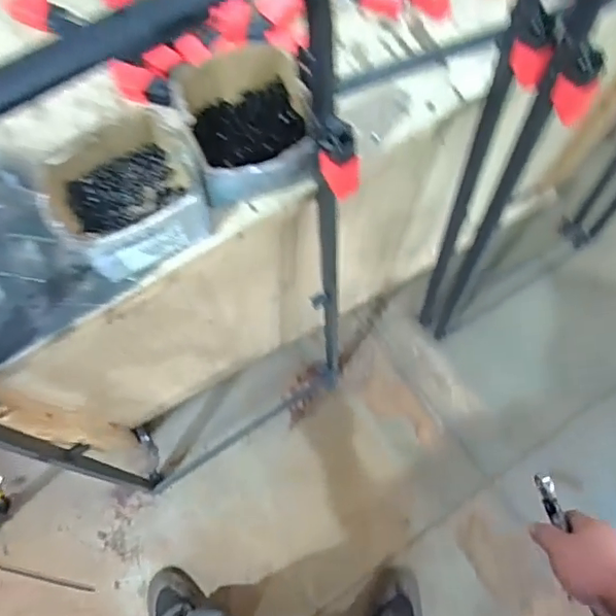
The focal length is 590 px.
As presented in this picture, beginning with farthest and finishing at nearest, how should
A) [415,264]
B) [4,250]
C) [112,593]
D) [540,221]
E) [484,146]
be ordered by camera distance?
[540,221], [415,264], [112,593], [484,146], [4,250]

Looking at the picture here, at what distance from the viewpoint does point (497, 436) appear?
1.42m

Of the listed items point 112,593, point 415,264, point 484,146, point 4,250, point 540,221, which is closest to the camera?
point 4,250

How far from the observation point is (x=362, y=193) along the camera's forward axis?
2.831ft

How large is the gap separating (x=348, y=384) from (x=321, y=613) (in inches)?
20.08

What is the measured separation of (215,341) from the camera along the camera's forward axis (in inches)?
42.93

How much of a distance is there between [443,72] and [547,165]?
923 mm

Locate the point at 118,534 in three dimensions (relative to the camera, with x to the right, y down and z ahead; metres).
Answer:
(-0.426, 0.509, 1.317)

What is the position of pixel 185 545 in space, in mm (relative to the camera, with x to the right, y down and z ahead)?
(-274, 533, 1313)

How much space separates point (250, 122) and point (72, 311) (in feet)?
1.04

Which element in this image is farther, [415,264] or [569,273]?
[569,273]

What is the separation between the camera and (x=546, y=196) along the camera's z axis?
62.06 inches

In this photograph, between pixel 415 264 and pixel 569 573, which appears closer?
pixel 569 573

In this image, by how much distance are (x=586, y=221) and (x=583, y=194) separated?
100 millimetres

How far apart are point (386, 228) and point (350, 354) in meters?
0.44

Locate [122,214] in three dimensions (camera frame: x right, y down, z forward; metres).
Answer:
(-0.219, -0.110, 0.690)

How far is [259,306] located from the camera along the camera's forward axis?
107.1cm

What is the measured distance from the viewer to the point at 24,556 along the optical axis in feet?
4.24

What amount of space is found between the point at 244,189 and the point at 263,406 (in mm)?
820

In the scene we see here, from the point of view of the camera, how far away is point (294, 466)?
1373 millimetres

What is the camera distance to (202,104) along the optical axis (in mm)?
724

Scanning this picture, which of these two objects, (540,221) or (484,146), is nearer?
(484,146)

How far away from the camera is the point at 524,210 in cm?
158.3
